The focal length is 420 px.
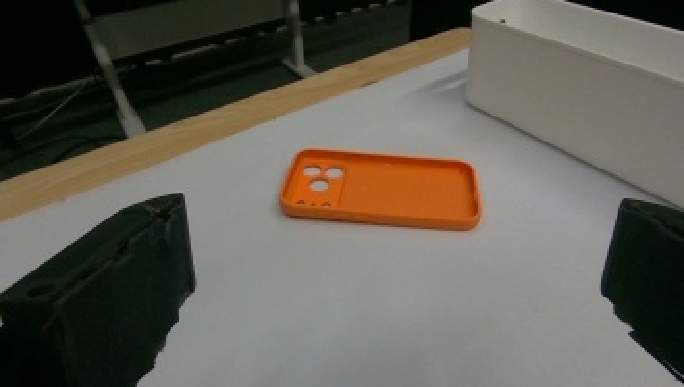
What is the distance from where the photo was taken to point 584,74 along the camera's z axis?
0.318 m

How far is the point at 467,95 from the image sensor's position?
42.9 centimetres

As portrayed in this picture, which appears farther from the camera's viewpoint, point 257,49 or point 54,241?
point 257,49

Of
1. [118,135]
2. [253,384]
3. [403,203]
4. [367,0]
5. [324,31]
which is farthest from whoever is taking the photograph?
[367,0]

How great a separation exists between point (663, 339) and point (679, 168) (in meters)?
0.300

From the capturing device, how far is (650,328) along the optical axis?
69mm

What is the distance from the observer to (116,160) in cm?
41.3

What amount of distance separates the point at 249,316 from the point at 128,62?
1.990 meters

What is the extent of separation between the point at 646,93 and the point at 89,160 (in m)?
0.484

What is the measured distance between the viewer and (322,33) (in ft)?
7.457

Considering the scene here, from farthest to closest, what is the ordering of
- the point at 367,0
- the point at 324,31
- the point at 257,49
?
1. the point at 367,0
2. the point at 324,31
3. the point at 257,49

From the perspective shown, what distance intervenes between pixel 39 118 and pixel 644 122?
1.980 meters

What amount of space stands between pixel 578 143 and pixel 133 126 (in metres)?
1.556

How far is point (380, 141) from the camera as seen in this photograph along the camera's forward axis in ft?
1.287

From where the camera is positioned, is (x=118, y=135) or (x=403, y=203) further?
(x=118, y=135)

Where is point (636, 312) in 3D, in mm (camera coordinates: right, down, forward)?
(52, 21, 71)

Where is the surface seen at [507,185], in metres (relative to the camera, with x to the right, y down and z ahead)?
(0.137, -0.006, 0.339)

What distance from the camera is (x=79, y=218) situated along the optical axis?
12.82 inches

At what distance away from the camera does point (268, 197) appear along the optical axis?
337 mm

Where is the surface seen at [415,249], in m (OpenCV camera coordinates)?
(0.051, 0.039, 0.290)

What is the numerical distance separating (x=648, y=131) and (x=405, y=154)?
18.2 cm

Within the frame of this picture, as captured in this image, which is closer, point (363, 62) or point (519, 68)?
point (519, 68)

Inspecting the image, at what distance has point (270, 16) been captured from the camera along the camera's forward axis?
173.1 centimetres
